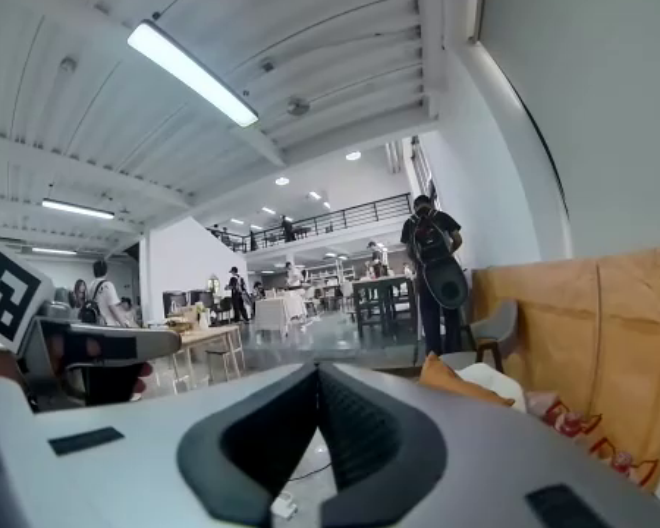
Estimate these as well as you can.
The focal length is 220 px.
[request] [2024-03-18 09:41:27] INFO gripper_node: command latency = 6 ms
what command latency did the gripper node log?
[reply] 6 ms
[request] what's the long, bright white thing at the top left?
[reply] it's a light fixture on the ceiling.
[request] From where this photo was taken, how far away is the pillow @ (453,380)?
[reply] About 2.8 ft
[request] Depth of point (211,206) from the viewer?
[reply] About 10.7 ft
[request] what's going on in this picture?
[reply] it's a wide-angle view from a gripper of a big white indoor space with people standing around, tables and chairs, and an upper level with a railing.
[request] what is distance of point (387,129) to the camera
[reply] About 7.4 ft
